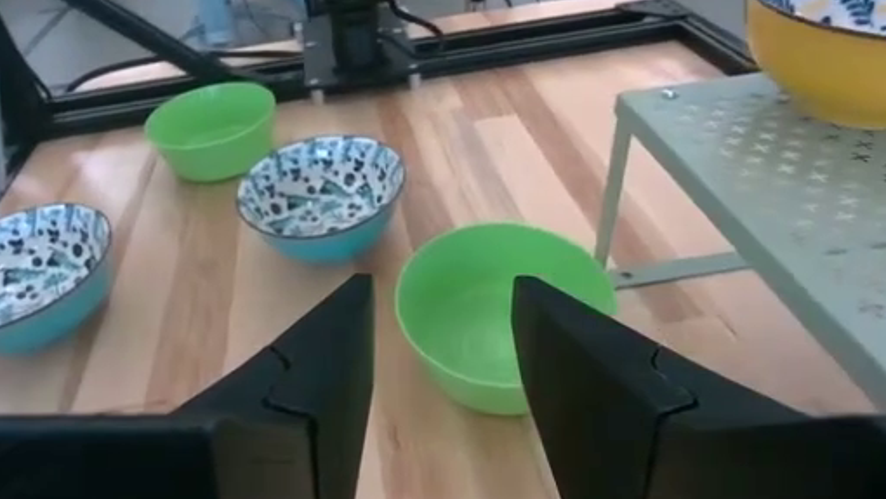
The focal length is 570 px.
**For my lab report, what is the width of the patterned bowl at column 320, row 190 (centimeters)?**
11.3 centimeters

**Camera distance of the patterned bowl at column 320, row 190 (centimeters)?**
44.8 centimeters

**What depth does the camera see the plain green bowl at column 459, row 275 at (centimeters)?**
36.0 centimeters

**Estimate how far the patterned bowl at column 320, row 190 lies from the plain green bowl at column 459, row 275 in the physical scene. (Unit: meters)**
0.144 meters

